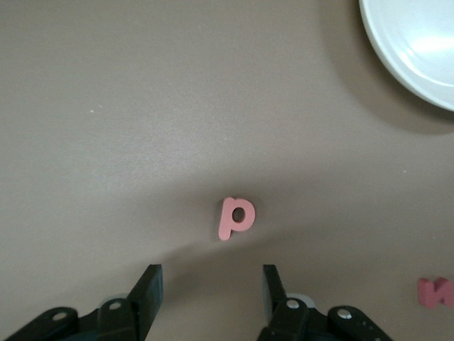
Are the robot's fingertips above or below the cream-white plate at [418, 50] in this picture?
below
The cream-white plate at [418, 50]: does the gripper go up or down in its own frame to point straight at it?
up
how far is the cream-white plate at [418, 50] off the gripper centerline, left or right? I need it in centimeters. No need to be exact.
right: 17 cm
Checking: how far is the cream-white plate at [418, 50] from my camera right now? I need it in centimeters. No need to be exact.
23 cm
